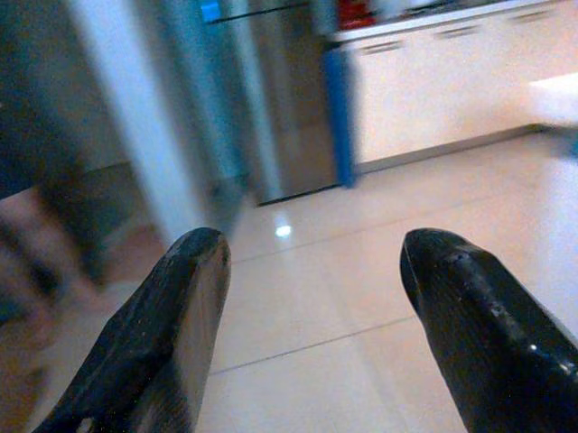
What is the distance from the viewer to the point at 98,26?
939mm

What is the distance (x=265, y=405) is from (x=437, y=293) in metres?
0.909

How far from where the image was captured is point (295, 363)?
941 mm

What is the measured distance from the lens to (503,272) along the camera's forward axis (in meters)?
0.070

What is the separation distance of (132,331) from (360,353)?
37.70 inches

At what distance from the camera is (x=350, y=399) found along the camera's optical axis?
84.9 cm

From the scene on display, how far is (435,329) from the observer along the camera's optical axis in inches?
3.31

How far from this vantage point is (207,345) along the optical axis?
0.082m

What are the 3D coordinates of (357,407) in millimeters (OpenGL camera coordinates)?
(157, -449, -834)

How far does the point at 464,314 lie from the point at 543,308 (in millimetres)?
13

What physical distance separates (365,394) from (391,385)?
0.216 feet

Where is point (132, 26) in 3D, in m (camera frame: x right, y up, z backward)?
(-0.412, 0.489, -0.955)

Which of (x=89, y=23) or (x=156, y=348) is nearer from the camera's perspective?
(x=156, y=348)

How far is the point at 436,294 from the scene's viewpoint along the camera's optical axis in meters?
0.081

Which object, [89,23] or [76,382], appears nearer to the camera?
[76,382]

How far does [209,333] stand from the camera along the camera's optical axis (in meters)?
0.085

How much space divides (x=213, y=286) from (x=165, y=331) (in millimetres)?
25

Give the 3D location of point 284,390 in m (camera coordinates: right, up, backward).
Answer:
(-0.012, -0.436, -0.890)

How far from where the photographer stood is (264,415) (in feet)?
2.788
